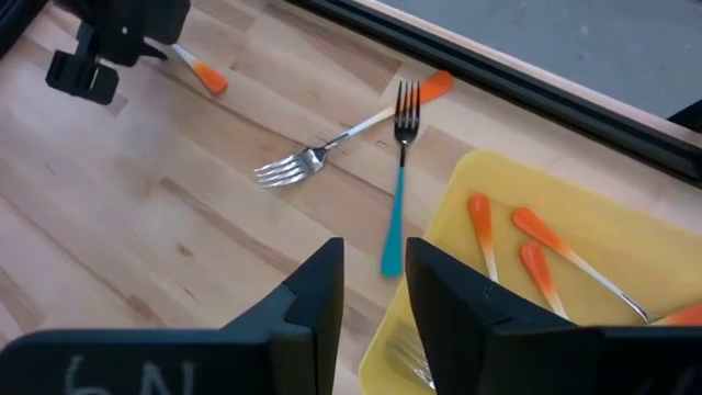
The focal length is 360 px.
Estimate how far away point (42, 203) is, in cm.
38.7
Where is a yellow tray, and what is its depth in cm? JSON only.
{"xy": [642, 251], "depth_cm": 27.4}
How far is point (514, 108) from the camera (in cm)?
31.9
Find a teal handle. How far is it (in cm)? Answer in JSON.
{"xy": [391, 262], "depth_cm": 30.4}
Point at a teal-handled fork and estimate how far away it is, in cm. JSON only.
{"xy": [408, 91], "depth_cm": 34.0}
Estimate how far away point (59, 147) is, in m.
0.401
